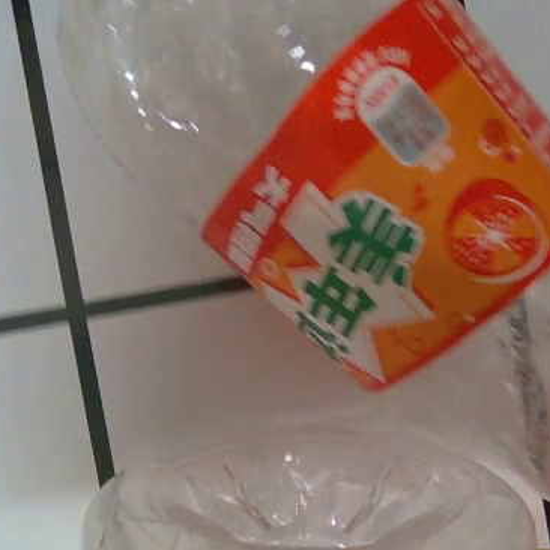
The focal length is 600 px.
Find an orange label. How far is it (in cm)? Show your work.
Pixel: (417, 193)
Edges: (305, 95), (511, 301)
Size in the image = √((511 - 305)² + (301 - 95)²) = 291 px
Real size ≈ 4.2 cm
Distance from the camera = focal length · real size / size in the image = 600 · 4.2 / 291 = 8.7 cm
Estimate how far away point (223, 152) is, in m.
0.133
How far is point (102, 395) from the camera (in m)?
0.131
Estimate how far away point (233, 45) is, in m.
0.130
